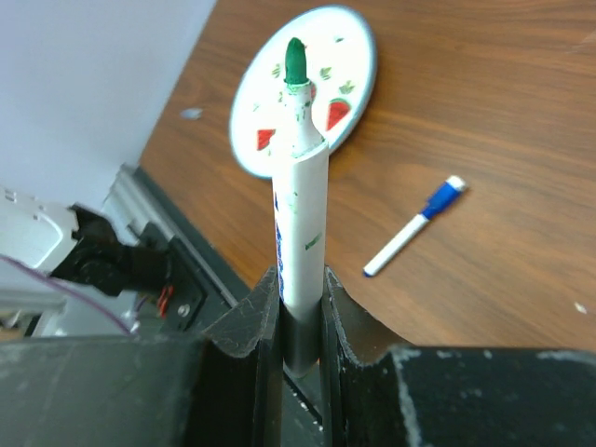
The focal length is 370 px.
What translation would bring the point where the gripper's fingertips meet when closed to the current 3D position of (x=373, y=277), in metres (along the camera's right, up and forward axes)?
(0.062, -0.025, 0.174)

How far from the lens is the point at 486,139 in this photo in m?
0.288

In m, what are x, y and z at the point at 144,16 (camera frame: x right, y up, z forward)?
(-0.265, 0.352, 0.597)

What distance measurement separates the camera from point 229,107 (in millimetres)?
526

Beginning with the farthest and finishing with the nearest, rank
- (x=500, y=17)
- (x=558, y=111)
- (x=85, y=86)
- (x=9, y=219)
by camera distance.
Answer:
(x=85, y=86)
(x=9, y=219)
(x=500, y=17)
(x=558, y=111)

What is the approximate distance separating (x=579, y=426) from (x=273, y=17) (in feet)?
1.888

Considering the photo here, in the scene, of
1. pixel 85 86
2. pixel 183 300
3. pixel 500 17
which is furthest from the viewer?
pixel 85 86

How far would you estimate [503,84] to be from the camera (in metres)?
0.288

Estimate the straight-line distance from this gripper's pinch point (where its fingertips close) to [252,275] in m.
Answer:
0.279

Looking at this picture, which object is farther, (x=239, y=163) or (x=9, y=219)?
(x=239, y=163)

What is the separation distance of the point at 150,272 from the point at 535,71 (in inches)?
18.13

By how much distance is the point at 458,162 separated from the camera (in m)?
0.297

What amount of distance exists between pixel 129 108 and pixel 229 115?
25.3 centimetres

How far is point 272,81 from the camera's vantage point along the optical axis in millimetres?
461

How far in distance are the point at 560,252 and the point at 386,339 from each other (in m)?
0.224

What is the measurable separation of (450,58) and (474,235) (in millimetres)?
163

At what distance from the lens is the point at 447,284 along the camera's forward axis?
28.2 centimetres

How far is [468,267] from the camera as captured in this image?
0.902ft

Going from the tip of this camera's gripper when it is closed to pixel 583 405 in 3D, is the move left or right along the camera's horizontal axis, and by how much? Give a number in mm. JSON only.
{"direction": "right", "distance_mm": 25}

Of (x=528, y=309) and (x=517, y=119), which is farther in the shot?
(x=517, y=119)

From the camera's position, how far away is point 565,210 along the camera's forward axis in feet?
0.800

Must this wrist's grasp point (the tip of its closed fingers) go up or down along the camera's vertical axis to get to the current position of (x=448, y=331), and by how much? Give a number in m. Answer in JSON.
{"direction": "down", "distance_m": 0.059}

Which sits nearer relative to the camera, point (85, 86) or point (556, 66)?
point (556, 66)

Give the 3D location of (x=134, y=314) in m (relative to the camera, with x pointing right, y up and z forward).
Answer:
(-0.259, -0.129, 0.550)

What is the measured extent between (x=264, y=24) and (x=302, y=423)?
0.507 m

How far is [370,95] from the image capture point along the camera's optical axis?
369 millimetres

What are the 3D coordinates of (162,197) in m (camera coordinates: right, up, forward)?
(-0.231, 0.051, 0.591)
